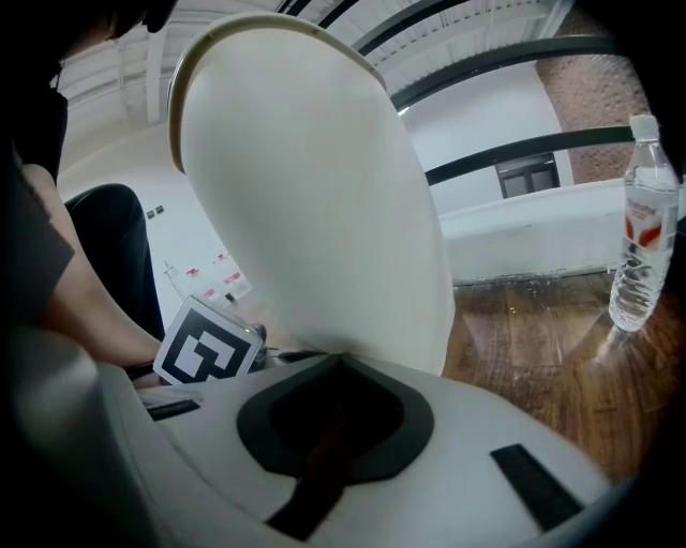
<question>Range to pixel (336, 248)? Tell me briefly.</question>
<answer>The z-distance from the camera to pixel (336, 248) is 0.101m.</answer>
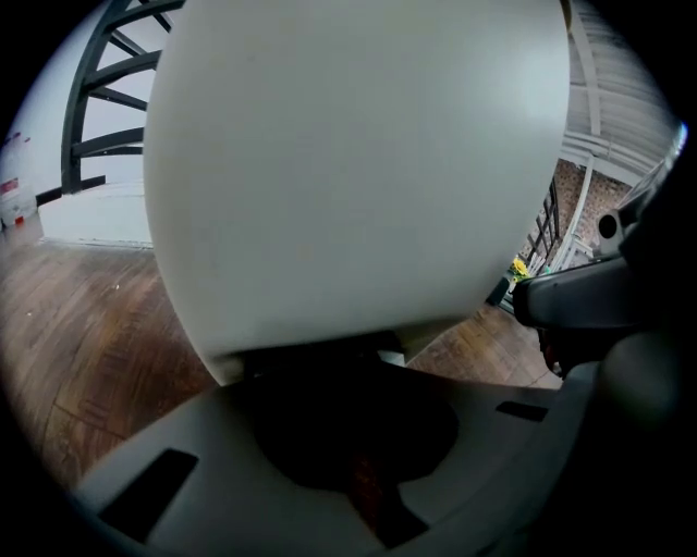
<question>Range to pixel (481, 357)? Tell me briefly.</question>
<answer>The z-distance from the camera to pixel (481, 357) is 0.221m.</answer>
